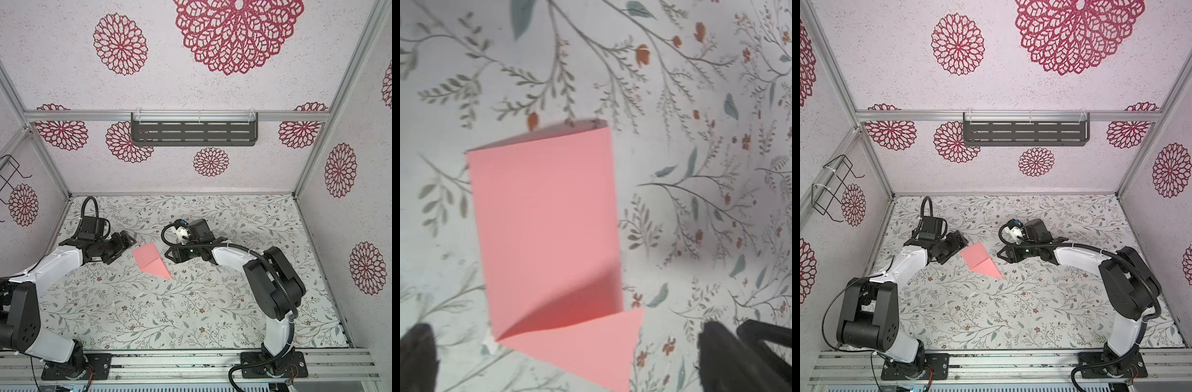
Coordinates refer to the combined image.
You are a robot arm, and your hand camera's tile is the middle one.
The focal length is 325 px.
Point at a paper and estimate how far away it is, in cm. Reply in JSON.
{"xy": [546, 214], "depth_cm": 19.9}
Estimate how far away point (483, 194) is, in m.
0.175
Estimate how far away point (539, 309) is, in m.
0.203
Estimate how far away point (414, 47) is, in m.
0.150
